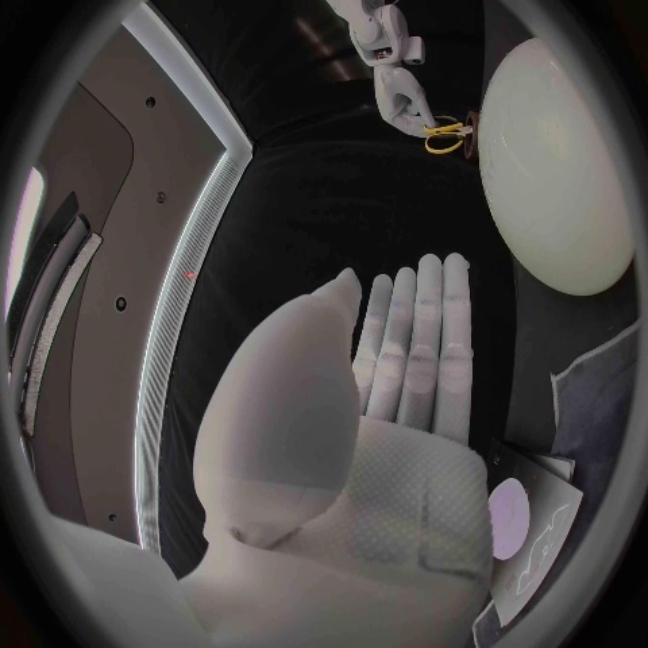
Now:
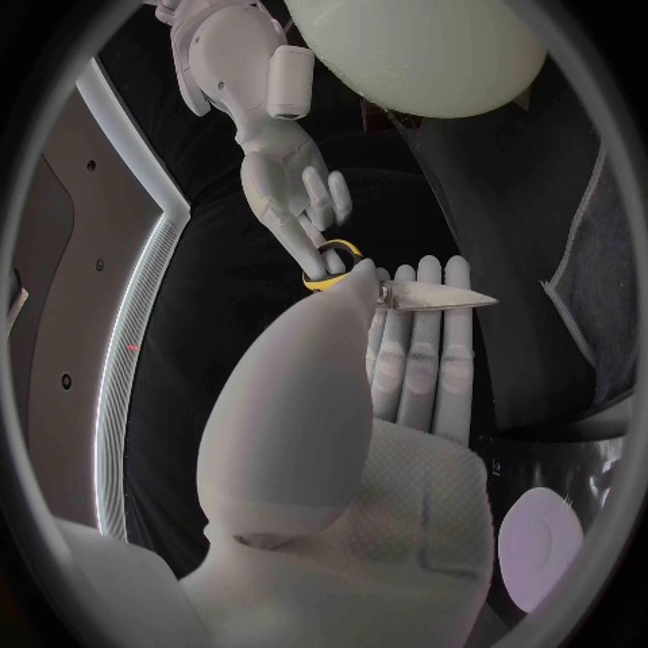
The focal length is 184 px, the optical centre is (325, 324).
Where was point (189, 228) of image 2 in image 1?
[251, 168]
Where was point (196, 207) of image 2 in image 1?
[259, 148]
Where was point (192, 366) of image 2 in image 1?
[251, 304]
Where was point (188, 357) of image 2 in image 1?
[248, 295]
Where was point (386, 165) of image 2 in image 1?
[460, 158]
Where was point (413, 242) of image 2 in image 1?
[473, 248]
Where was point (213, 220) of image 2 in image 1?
[278, 166]
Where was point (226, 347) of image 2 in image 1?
[288, 295]
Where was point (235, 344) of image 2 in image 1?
[297, 294]
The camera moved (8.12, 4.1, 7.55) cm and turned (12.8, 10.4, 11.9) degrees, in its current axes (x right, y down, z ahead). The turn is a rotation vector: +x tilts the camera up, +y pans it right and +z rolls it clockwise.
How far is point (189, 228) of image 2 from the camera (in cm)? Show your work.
Same point in image 1: (251, 168)
Lens distortion: too large to triangulate
Depth ≈ 100.3 cm
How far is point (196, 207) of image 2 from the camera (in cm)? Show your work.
Same point in image 1: (259, 148)
Lens distortion: too large to triangulate
Depth ≈ 109.4 cm
